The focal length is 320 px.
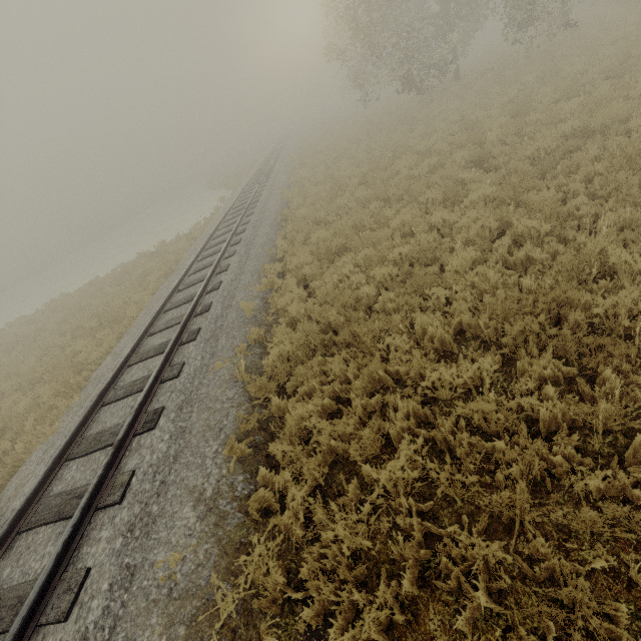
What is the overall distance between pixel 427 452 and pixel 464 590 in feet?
4.49

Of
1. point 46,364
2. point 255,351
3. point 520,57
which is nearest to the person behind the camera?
point 255,351

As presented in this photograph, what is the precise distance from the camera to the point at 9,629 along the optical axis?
11.9 ft

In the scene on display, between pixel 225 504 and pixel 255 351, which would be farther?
pixel 255 351

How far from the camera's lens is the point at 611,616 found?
7.86 ft

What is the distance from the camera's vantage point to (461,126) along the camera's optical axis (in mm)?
12547

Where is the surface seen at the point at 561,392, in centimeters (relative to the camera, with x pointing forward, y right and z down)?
(380, 286, 85)

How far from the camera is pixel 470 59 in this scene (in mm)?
29109

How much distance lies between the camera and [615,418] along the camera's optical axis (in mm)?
3111

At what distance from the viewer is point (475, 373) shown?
4227 mm

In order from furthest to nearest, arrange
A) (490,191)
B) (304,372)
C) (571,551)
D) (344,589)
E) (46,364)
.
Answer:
1. (46,364)
2. (490,191)
3. (304,372)
4. (344,589)
5. (571,551)

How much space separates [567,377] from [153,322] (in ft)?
31.4

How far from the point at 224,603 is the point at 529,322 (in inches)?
179

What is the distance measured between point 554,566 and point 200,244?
1591cm

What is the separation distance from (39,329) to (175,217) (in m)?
24.9

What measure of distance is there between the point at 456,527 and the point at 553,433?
156cm

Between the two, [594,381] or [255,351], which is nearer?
[594,381]

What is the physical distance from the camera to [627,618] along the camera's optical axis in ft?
7.77

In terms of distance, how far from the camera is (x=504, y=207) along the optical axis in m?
7.00

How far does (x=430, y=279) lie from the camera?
21.1ft

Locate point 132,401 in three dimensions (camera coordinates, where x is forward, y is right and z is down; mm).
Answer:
(6539, -3831, 1645)

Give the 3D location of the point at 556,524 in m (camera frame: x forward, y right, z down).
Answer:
(2.93, 2.15, 1.86)

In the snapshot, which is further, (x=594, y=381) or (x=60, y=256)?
(x=60, y=256)
